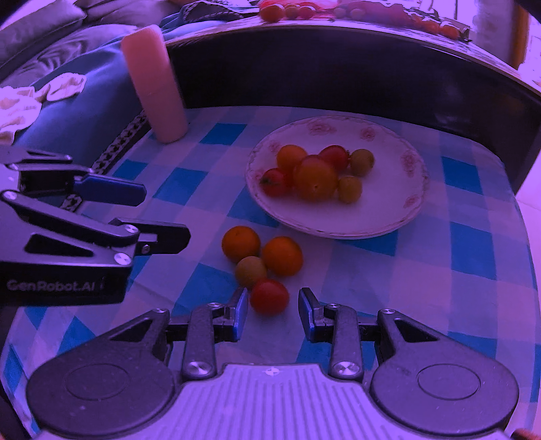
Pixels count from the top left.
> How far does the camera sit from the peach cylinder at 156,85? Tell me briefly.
Maybe 10.9 inches.
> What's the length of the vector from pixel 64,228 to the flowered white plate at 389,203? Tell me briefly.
Looks like 9.7 inches.
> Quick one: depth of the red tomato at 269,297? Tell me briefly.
It's roughly 7.0 inches from the lens.
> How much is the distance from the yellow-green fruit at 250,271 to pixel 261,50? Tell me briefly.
approx 11.9 inches
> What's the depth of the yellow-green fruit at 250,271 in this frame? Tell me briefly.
It's roughly 7.6 inches from the lens.
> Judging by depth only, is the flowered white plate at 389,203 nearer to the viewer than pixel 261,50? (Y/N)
Y
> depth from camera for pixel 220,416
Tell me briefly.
Depth: 1.6 inches.
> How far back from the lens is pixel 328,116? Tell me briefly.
11.1 inches, roughly.
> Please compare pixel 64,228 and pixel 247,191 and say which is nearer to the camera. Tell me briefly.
Pixel 64,228.
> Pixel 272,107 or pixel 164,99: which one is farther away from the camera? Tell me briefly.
Pixel 272,107 is farther.
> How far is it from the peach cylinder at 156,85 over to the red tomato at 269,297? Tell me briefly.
About 12.3 inches, straight-line.
